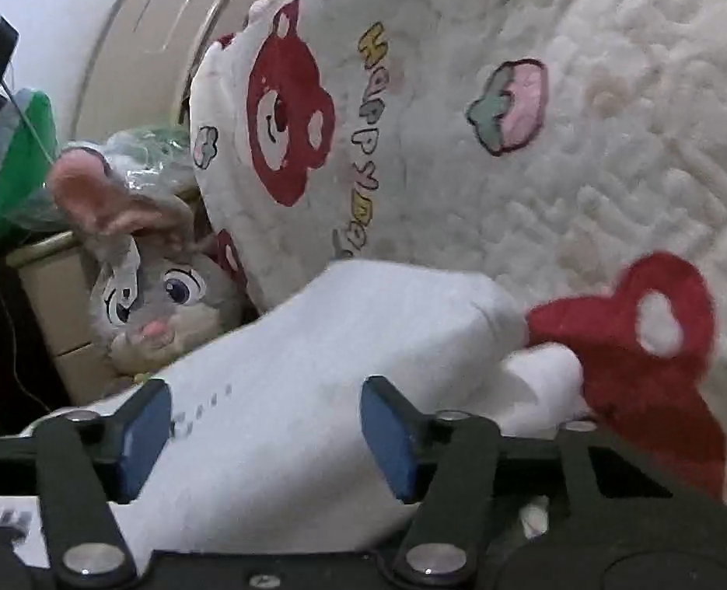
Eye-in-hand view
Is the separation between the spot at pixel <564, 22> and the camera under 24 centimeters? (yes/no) no
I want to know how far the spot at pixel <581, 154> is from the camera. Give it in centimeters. 34.0 centimeters
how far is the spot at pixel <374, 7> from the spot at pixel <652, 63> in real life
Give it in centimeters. 29.4 centimeters
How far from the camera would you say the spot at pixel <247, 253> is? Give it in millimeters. 756 millimeters
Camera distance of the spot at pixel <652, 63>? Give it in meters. 0.280 meters
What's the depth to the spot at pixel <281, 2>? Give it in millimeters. 671 millimeters
